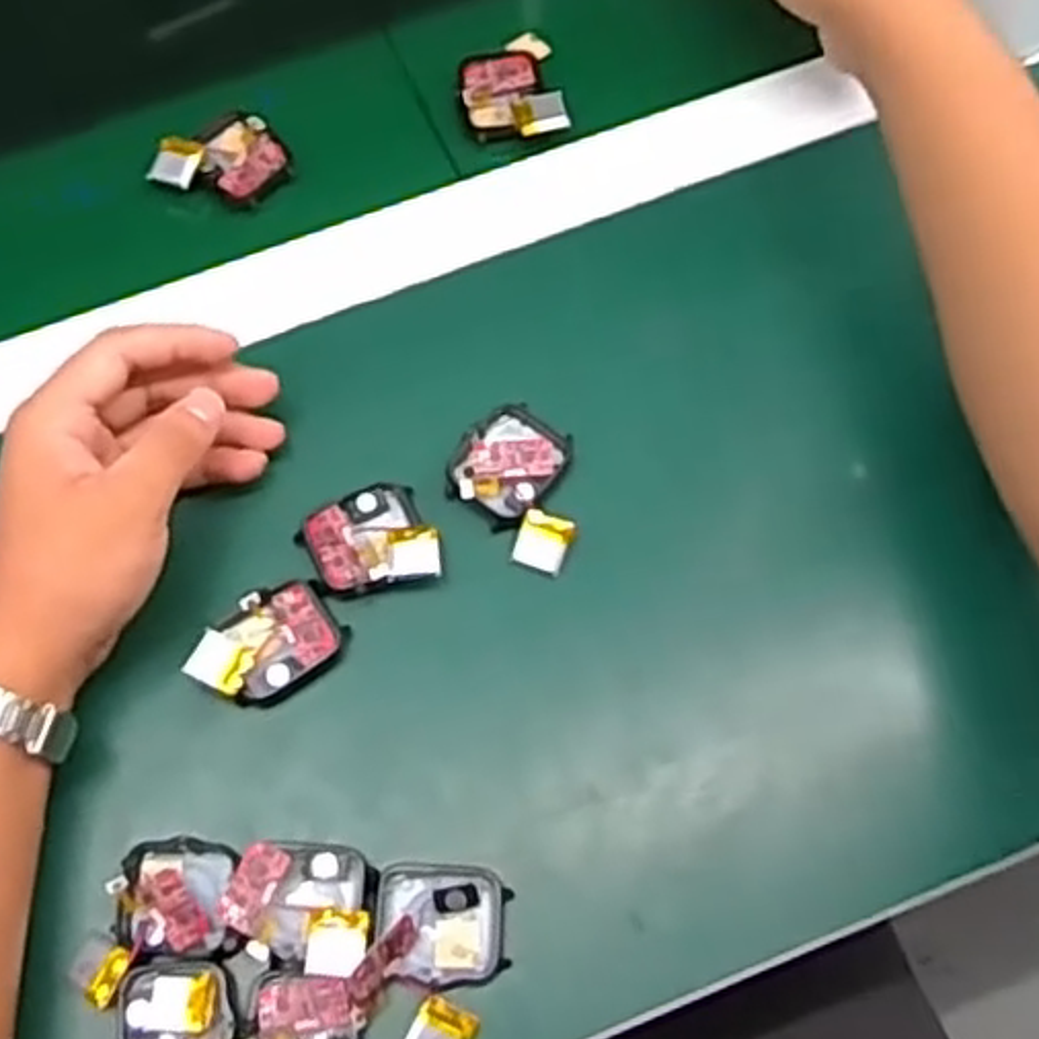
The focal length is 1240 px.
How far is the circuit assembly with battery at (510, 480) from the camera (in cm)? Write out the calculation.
Edges: (519, 404), (520, 565)
Physical size ≈ 6.3 cm
Size in the image = √((520 - 519)² + (565 - 404)²) = 161 px
Distance from the camera = focal length × physical size / size in the image = 1240 × 6.3 / 161 = 48.5 cm
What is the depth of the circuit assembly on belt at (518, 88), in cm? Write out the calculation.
Edges: (518, 35), (549, 135)
Physical size ≈ 4.7 cm
Size in the image = √((549 - 518)² + (135 - 35)²) = 105 px
Distance from the camera = focal length × physical size / size in the image = 1240 × 4.7 / 105 = 55.5 cm
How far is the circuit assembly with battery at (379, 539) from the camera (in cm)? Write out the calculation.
Edges: (308, 555), (436, 528)
Physical size ≈ 5.0 cm
Size in the image = √((436 - 308)² + (555 - 528)²) = 131 px
Distance from the camera = focal length × physical size / size in the image = 1240 × 5.0 / 131 = 47.3 cm
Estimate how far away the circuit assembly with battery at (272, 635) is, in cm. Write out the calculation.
Edges: (186, 675), (314, 586)
Physical size ≈ 5.8 cm
Size in the image = √((314 - 186)² + (675 - 586)²) = 156 px
Distance from the camera = focal length × physical size / size in the image = 1240 × 5.8 / 156 = 46.1 cm
